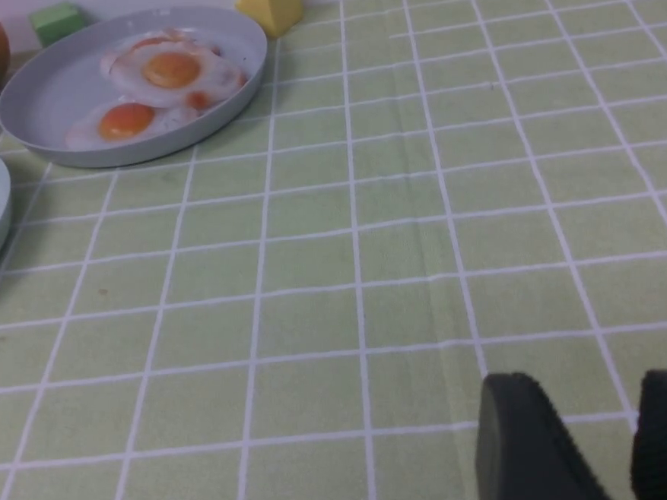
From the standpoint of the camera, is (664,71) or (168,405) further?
(664,71)

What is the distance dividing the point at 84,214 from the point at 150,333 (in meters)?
0.111

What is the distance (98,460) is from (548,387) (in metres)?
0.179

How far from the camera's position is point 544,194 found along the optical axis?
346 millimetres

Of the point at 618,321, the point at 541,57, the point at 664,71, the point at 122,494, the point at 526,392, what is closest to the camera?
the point at 526,392

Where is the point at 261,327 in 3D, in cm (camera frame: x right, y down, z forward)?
(-3.3, 3.5, 30.9)

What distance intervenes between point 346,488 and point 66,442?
0.119m

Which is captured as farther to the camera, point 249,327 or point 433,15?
point 433,15

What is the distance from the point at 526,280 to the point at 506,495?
23.4cm

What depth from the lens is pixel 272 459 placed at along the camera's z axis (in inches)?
10.29

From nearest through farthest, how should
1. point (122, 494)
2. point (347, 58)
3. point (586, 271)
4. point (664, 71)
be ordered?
point (122, 494)
point (586, 271)
point (664, 71)
point (347, 58)

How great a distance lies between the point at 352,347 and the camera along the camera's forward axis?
11.57 inches

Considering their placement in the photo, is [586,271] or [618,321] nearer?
[618,321]

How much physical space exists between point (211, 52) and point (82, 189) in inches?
5.83

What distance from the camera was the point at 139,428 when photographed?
280 mm

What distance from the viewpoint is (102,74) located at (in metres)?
0.501

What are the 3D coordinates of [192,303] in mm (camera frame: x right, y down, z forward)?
(-67, 26, 327)

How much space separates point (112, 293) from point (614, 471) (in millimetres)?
235

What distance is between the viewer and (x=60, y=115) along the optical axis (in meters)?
0.467

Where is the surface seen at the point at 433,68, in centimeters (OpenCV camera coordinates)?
(6.4, -11.7, 44.6)

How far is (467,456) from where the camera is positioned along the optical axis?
252 millimetres

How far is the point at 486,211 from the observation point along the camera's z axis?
13.50 inches

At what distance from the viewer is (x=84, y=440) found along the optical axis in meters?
0.280
